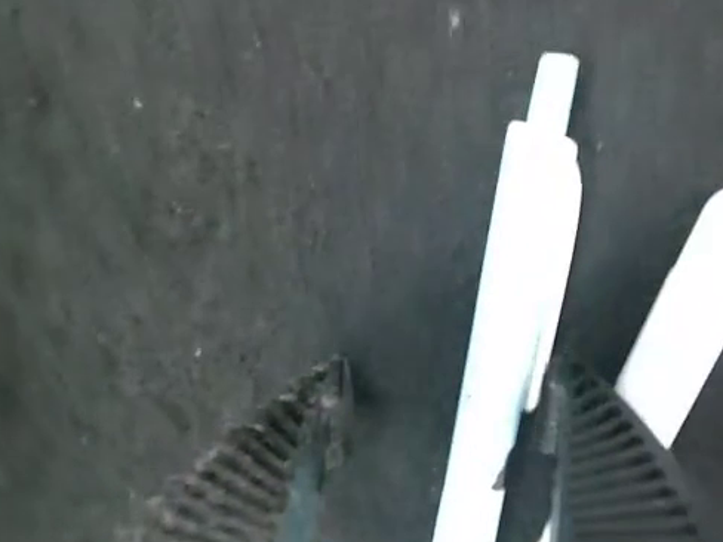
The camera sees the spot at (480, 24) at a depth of 10.1 cm.
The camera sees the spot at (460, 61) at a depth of 10.3 cm.
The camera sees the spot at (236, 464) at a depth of 9.9 cm.
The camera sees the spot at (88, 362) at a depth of 12.3 cm.
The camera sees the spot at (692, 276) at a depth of 10.8 cm.
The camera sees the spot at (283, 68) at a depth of 10.5 cm.
